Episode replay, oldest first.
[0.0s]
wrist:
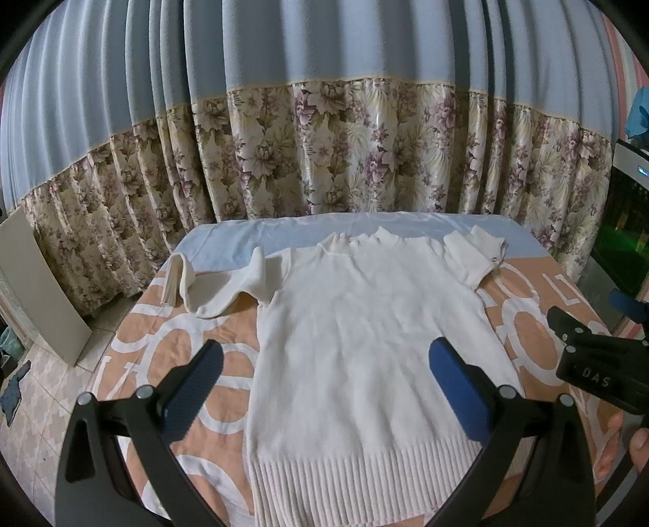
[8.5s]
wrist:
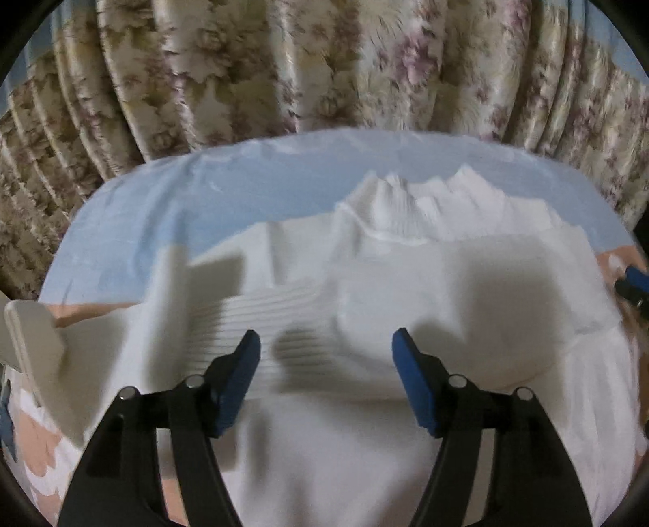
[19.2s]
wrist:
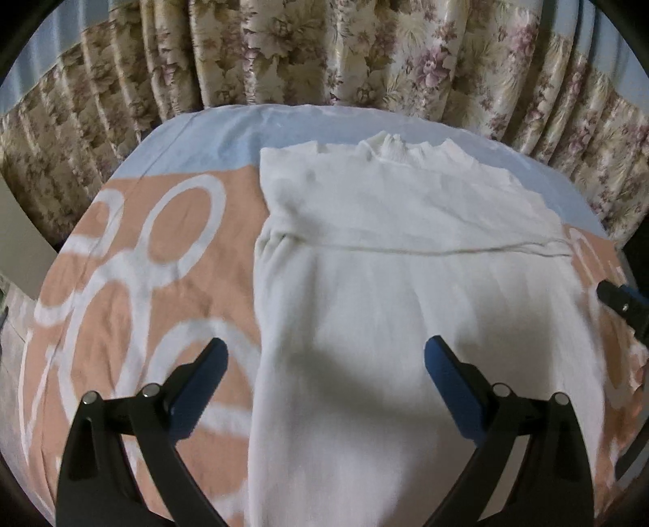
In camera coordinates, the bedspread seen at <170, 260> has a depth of 201 millimeters.
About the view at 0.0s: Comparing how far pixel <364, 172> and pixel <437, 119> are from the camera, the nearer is pixel <437, 119>.
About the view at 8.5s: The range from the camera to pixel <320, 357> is 138 millimeters.
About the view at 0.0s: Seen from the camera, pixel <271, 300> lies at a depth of 421 millimeters.
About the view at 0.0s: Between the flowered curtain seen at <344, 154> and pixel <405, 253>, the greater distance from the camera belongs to the flowered curtain seen at <344, 154>.
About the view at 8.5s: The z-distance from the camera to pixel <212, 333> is 136 millimeters.
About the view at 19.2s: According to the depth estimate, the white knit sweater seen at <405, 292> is 191 millimeters from the camera.
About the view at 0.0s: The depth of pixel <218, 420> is 251 millimeters.
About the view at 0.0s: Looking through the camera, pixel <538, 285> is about 401 millimeters away.
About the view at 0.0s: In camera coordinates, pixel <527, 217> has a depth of 763 millimeters.
